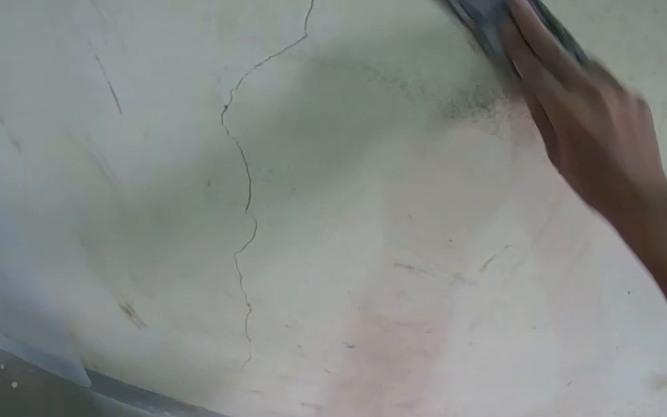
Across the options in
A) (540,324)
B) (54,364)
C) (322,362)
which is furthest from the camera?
(54,364)

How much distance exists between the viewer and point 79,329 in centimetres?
55.4

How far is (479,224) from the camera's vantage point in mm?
372

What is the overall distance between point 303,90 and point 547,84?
18.7 centimetres

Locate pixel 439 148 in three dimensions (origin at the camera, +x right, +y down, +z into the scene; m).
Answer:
(0.089, -0.053, 0.338)

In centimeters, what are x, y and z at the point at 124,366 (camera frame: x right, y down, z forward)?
(-36.3, 25.8, 59.8)

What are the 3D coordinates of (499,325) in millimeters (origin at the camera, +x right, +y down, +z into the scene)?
(199, 132, 441)

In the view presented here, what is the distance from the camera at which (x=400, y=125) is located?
332 millimetres

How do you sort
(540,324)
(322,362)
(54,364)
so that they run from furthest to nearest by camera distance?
(54,364), (322,362), (540,324)

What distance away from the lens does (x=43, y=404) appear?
0.609 meters

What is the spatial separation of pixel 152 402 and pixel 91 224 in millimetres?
438

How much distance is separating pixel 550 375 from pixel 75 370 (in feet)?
2.736

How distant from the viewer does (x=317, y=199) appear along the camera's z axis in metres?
0.383

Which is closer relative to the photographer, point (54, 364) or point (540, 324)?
point (540, 324)

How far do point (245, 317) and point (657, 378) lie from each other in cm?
65.6

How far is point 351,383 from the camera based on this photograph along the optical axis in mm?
537

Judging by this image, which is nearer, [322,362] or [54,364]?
[322,362]

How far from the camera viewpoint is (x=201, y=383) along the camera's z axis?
1.923 ft

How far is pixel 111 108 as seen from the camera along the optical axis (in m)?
0.343

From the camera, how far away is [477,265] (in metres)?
0.398

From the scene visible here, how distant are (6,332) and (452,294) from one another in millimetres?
806

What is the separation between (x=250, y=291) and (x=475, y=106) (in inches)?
12.39
